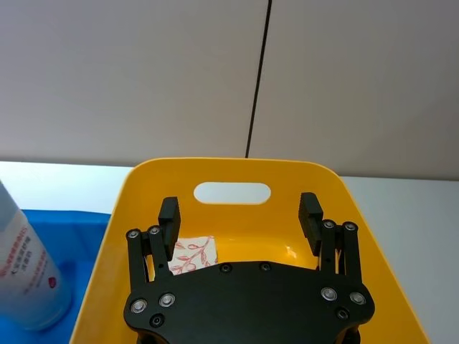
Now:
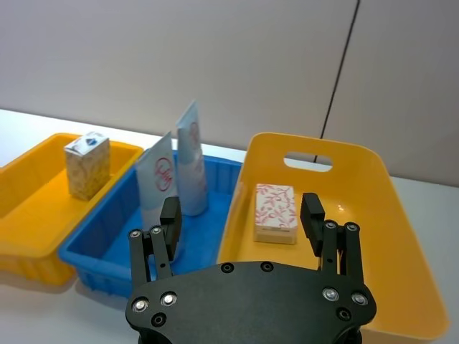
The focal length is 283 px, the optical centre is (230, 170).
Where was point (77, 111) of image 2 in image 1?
out of view
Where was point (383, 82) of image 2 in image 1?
[327, 54]
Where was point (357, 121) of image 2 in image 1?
[295, 112]
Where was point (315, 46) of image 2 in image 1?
out of view
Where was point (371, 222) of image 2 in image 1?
hidden
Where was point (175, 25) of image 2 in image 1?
out of view
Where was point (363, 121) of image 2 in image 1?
[304, 112]
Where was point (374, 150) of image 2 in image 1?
[319, 149]
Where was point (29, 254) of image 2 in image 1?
out of view
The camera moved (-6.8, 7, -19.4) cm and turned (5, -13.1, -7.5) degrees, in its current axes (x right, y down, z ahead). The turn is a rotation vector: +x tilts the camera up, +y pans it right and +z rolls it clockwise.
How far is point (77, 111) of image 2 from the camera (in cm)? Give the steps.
Match in image 1: out of view, so can't triangulate
Estimated depth ≈ 68.3 cm
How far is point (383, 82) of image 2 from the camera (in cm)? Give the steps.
Match in image 1: (327, 54)
Lens distortion: small
Without the rotation = (327, 54) rotated by (-5, 13.1, 7.5) degrees = (417, 89)
Shift in x = 417 − 383 = 34 px
Pixels from centre = 417 − 230 = 187 px
Depth = (focal length × move right − pixels from centre × move ahead) ÷ shift = (283 × (-6.8) − 187 × (-19.4)) ÷ 34 = (-1924.4 − (-3627.8)) ÷ 34 = 1703.4 ÷ 34 = 50.1 cm
